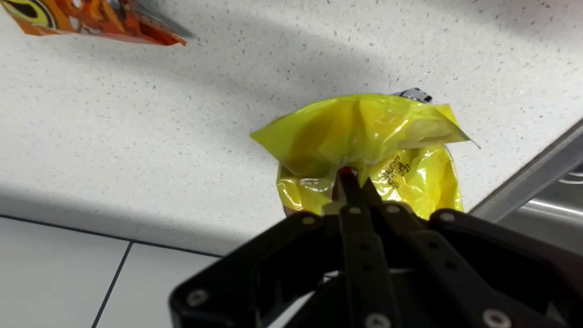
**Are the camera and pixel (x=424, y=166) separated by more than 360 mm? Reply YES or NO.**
NO

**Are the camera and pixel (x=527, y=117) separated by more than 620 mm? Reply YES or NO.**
NO

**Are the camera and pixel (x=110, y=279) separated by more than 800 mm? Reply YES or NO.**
NO

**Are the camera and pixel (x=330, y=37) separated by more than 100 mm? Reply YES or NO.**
YES

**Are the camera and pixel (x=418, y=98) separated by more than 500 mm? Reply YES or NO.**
NO

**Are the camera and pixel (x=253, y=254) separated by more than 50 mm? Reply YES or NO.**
YES

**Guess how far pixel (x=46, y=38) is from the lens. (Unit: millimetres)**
The z-distance from the camera to pixel (x=46, y=38) is 258 mm.

